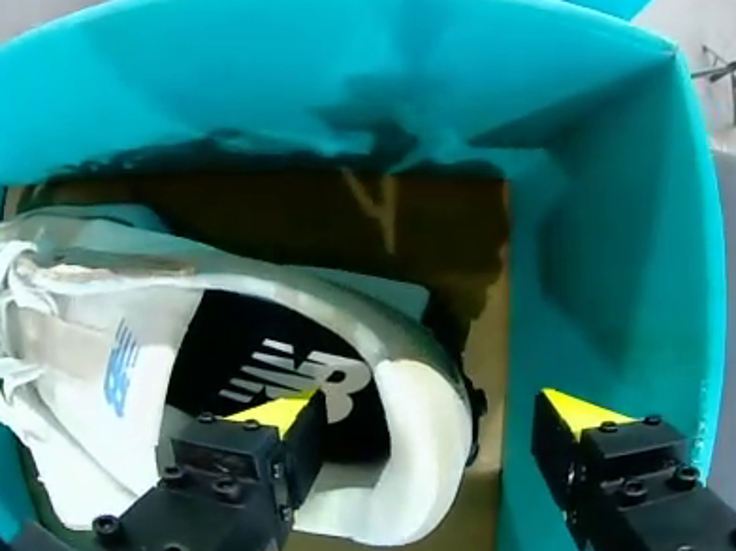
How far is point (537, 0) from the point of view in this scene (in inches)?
2.70

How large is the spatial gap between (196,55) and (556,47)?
0.329 feet

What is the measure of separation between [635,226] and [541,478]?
121 millimetres

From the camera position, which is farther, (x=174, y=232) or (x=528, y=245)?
(x=174, y=232)

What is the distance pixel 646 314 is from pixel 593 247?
0.117 ft

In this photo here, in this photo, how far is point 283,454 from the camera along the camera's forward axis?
9.6 cm

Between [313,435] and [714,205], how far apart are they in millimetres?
133

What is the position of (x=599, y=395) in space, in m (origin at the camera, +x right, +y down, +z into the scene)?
(0.076, 0.042, 0.112)

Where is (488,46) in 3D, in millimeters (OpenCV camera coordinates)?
(30, -60, 87)

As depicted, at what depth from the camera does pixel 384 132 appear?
0.482ft

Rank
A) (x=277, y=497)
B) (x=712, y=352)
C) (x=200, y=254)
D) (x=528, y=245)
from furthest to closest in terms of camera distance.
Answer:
(x=528, y=245), (x=200, y=254), (x=277, y=497), (x=712, y=352)

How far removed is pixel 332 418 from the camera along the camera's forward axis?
5.90 inches

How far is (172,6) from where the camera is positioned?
7.2cm

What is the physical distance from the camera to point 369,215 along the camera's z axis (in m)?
0.20

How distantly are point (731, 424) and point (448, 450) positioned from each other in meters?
0.31

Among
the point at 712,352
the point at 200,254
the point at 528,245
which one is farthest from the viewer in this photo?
the point at 528,245

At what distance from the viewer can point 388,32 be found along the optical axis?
86 millimetres

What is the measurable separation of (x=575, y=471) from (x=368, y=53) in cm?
12.6

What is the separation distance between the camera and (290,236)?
19.8 centimetres

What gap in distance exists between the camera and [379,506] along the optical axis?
8.8cm

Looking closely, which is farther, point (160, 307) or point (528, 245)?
point (528, 245)

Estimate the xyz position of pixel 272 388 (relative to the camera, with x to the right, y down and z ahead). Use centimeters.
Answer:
(-4.0, 4.5, 15.3)

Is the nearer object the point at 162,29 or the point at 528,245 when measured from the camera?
the point at 162,29
